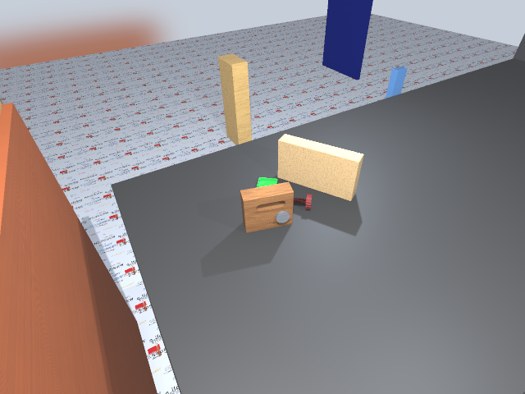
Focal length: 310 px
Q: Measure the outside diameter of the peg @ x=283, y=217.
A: roughly 1.3 inches
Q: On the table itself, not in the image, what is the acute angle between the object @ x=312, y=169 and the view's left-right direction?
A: roughly 30°
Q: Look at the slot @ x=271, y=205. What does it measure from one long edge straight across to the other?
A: roughly 0.7 inches
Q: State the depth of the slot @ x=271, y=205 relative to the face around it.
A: roughly 0.4 inches
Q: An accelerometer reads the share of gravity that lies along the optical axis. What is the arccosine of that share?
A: roughly 50°
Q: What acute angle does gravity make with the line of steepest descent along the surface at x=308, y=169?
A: roughly 0°
